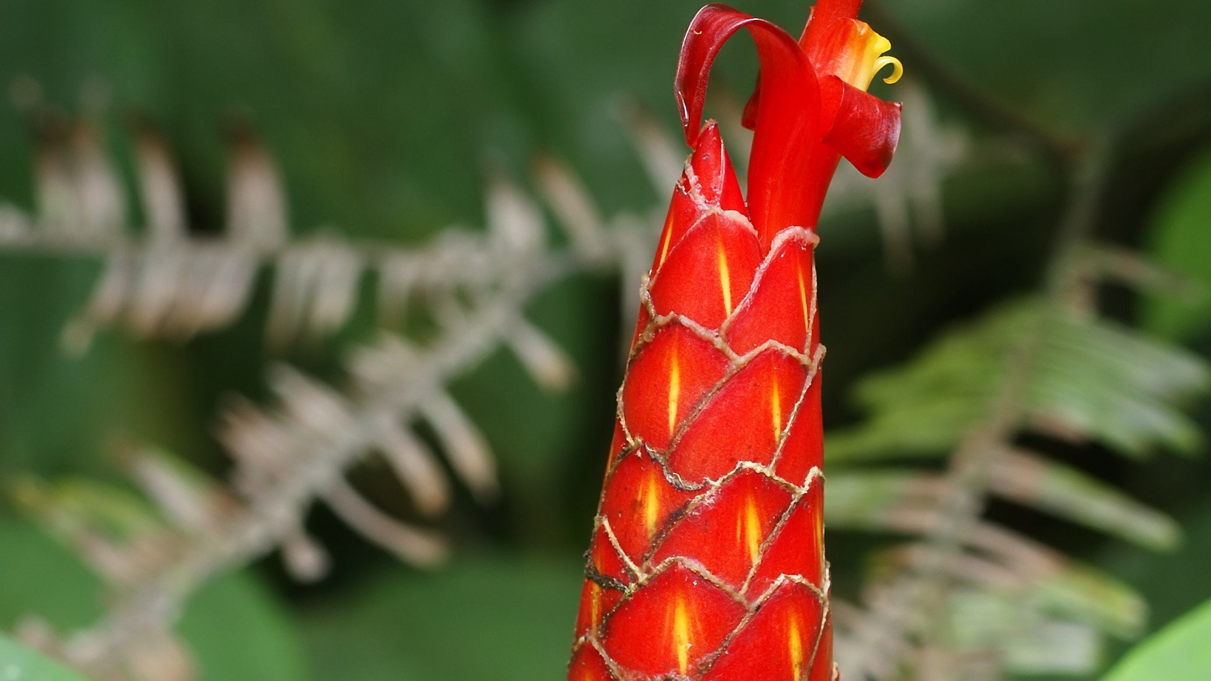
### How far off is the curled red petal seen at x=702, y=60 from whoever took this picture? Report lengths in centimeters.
29.4 cm

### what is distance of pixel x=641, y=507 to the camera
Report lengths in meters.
0.295 m

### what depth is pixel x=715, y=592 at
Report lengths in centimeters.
29.4 cm

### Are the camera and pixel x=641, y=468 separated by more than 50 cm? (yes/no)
No

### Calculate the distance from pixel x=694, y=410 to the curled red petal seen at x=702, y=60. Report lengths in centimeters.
3.7 cm

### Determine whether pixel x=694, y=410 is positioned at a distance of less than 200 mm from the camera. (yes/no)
No

